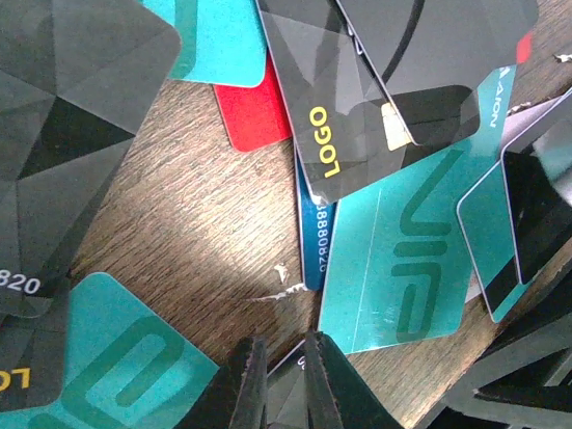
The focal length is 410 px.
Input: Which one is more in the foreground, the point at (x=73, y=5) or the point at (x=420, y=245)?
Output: the point at (x=73, y=5)
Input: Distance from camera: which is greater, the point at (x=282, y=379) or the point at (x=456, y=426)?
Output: the point at (x=456, y=426)
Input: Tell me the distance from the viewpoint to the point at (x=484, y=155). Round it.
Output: 11 centimeters
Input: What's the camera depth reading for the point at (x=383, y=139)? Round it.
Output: 9 centimeters
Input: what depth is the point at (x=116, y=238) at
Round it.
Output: 7 centimeters
